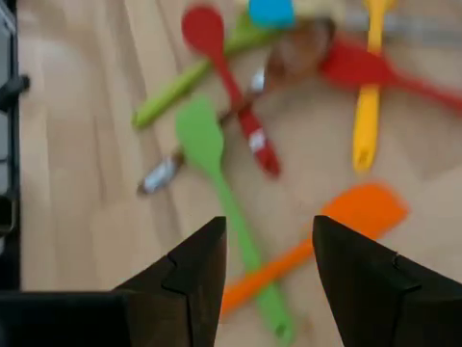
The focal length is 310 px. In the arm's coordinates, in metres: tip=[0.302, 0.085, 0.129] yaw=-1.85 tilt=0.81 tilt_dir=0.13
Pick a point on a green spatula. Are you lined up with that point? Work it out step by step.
Green spatula: at (197, 130)
Going straight down, the gripper lands at: (323, 262)
Gap right in the image ~ -0.092 m
Gap up in the image ~ 0.111 m
Image right, in the arm's axes = (cos(yaw), sin(yaw)) = (cos(-1.85), sin(-1.85)) = (-0.276, -0.961)
Image up, in the arm's axes = (-sin(yaw), cos(yaw)) = (0.961, -0.276)
Move = gap right * image right + gap up * image up = -0.092 * (-0.276, -0.961) + 0.111 * (0.961, -0.276) = (0.132, 0.058) m
New position = tip + move = (0.302, 0.085) + (0.132, 0.058) = (0.434, 0.143) m
Distance to move = sqrt(0.132**2 + 0.058**2) = 0.144 m
Lined up (within 0.02 m)? 0.144 >= 0.02, so no
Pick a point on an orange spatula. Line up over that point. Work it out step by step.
Orange spatula: at (369, 208)
Going straight down, the gripper lands at: (323, 262)
Gap right in the image ~ 0.035 m
Gap up in the image ~ 0.036 m
Image right, in the arm's axes = (cos(yaw), sin(yaw)) = (cos(-1.85), sin(-1.85)) = (-0.276, -0.961)
Image up, in the arm's axes = (-sin(yaw), cos(yaw)) = (0.961, -0.276)
Move = gap right * image right + gap up * image up = 0.035 * (-0.276, -0.961) + 0.036 * (0.961, -0.276) = (0.025, -0.044) m
New position = tip + move = (0.302, 0.085) + (0.025, -0.044) = (0.327, 0.041) m
Distance to move = sqrt(0.025**2 + (-0.044)**2) = 0.051 m
Lined up to begin with (within 0.02 m)? 0.051 >= 0.02, so no
